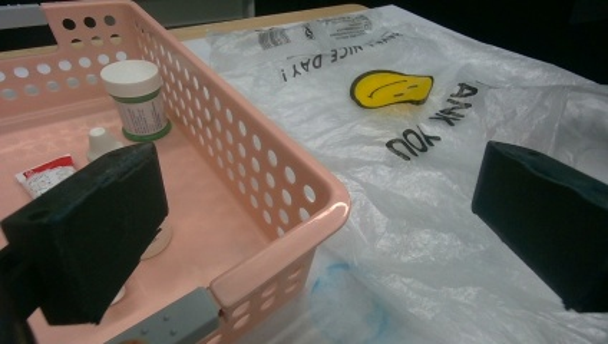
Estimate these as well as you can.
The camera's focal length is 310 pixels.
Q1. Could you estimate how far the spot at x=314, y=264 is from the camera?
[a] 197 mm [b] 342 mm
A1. a

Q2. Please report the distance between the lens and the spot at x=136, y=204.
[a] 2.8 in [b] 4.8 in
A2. a

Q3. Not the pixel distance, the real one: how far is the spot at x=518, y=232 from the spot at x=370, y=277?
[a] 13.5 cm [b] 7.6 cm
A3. a

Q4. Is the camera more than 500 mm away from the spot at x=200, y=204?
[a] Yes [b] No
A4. b

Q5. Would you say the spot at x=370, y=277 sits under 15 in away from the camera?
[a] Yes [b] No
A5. a

